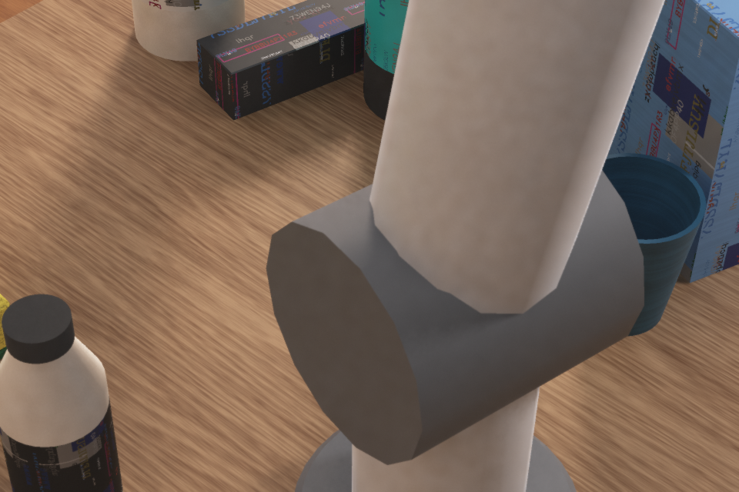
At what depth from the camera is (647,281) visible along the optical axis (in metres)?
0.831

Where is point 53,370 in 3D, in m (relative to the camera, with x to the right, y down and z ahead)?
(-0.138, 0.054, 0.683)

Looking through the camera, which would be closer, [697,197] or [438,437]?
[438,437]

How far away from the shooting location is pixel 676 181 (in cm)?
85.2

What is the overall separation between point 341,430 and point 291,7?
452 millimetres

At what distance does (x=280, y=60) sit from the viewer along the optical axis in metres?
0.995

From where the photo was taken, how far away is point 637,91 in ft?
2.908

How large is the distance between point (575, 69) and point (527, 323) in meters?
0.138

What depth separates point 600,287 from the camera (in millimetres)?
611

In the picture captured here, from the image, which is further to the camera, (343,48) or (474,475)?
(343,48)

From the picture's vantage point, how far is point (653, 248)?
80.9cm

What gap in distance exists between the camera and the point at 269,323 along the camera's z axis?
2.861ft

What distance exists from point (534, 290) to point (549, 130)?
0.313 feet

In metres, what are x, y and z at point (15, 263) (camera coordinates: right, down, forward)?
(-0.205, 0.010, 0.904)

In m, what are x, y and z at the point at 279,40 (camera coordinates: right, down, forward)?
(-0.058, -0.132, 1.004)

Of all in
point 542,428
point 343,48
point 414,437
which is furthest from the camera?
point 343,48

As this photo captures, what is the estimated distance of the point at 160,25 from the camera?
1.033 meters

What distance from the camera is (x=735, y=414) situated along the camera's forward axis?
0.828 meters

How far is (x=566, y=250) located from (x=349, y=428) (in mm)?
125

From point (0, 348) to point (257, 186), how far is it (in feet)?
0.644

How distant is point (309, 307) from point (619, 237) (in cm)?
12.6

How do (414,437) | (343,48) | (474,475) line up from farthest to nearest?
1. (343,48)
2. (474,475)
3. (414,437)

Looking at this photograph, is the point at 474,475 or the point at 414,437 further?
the point at 474,475
